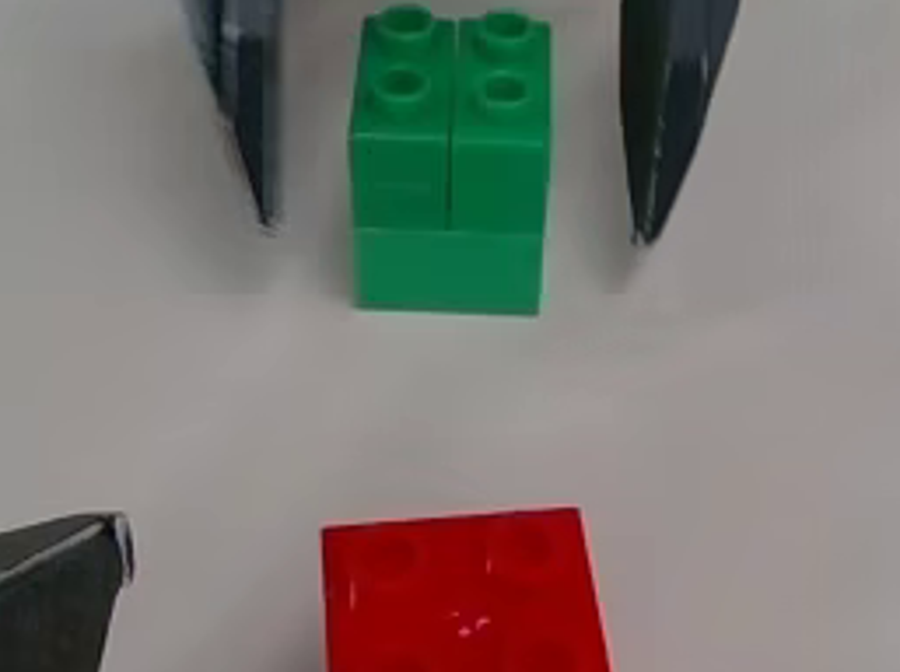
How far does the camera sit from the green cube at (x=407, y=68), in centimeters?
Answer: 20.3 cm
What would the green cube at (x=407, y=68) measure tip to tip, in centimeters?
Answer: 3.5 cm
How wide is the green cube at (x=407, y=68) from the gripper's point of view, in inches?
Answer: 0.6 in
